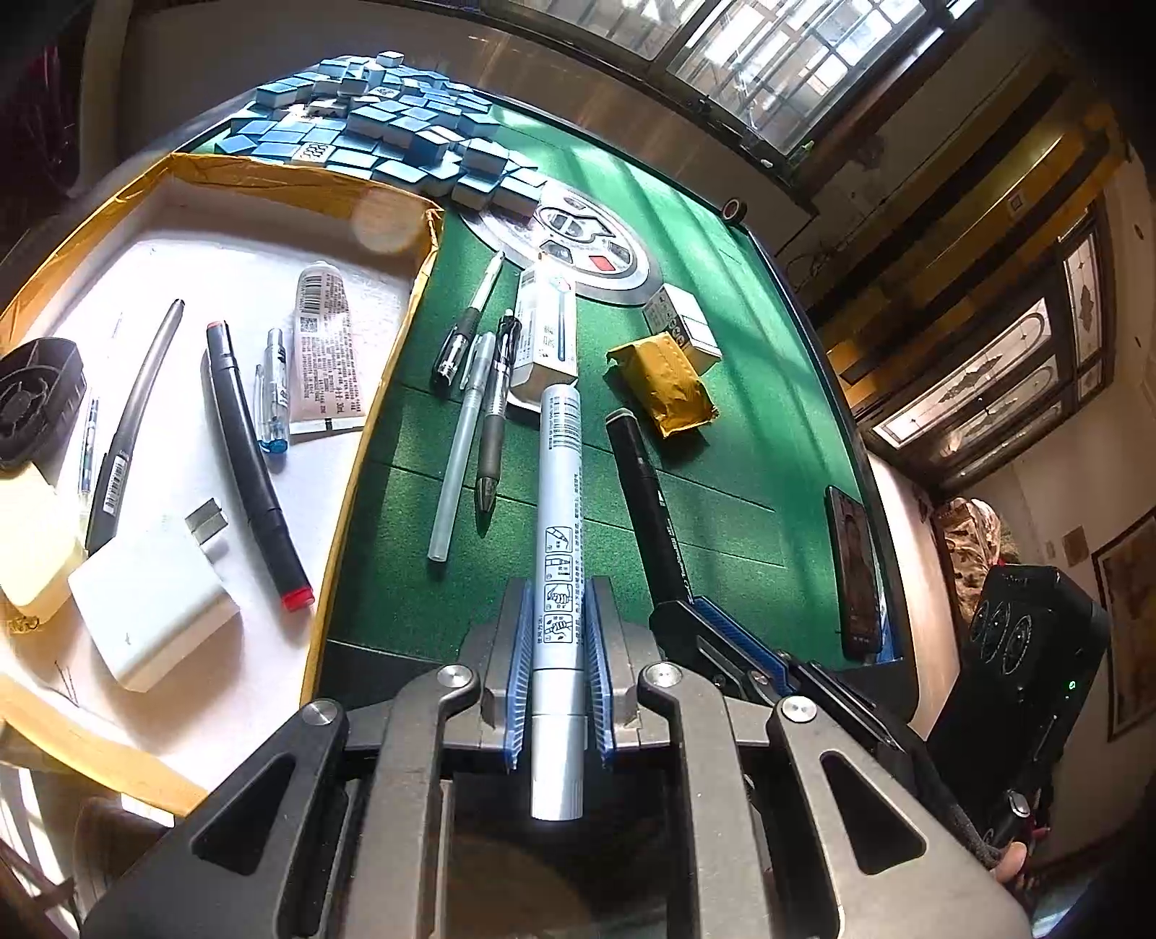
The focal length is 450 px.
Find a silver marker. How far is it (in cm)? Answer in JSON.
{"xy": [558, 506], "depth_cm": 13.7}
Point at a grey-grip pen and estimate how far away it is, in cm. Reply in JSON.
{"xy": [495, 420], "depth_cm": 23.0}
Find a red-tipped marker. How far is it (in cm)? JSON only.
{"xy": [250, 463], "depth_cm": 14.5}
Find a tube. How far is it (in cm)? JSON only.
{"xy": [327, 347], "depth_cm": 18.9}
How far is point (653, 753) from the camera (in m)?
0.066
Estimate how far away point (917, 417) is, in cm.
232.5
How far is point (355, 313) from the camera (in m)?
0.220
